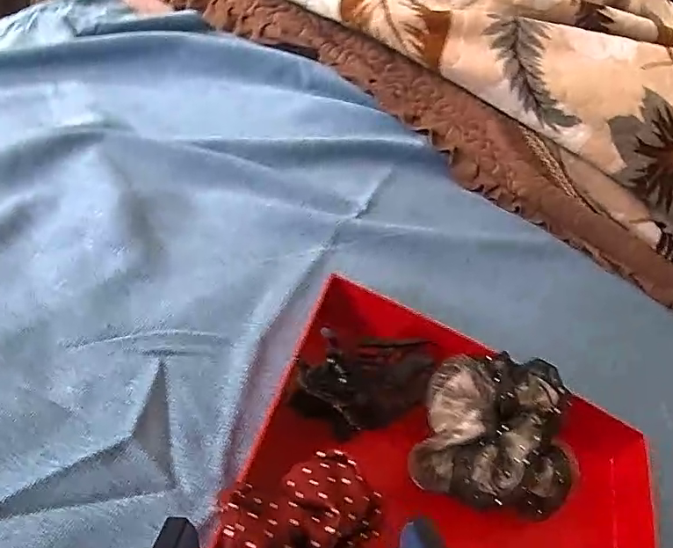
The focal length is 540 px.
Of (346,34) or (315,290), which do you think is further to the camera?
(346,34)

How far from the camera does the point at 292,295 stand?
0.332 m

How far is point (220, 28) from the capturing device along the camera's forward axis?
0.589m

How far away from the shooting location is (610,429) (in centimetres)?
31.3

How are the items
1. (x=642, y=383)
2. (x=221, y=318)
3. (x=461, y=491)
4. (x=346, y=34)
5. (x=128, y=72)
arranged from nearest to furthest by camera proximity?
(x=461, y=491) → (x=221, y=318) → (x=642, y=383) → (x=128, y=72) → (x=346, y=34)

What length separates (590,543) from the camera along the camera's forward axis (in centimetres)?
26.9

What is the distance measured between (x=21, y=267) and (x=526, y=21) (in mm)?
495

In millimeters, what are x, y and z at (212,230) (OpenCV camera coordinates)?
(-81, -31, 353)

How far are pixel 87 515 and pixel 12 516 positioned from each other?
33mm

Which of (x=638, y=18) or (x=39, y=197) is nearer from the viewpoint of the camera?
(x=39, y=197)

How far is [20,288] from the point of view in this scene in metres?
0.267

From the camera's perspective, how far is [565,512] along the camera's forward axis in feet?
0.916

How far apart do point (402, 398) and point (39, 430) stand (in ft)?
0.573

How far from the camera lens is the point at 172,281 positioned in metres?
0.309

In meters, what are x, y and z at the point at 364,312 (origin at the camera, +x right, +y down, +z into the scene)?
(0.016, 0.022, 0.312)

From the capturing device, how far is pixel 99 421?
22.7cm

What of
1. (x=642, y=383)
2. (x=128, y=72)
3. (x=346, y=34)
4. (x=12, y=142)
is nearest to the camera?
(x=12, y=142)

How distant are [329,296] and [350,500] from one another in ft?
0.437

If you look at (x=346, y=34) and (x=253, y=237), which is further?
(x=346, y=34)

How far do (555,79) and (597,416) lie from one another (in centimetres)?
31.6

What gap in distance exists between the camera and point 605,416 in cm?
30.9

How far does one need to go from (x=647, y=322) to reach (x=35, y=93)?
2.045 ft

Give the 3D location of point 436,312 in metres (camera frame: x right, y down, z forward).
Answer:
(0.069, 0.025, 0.370)
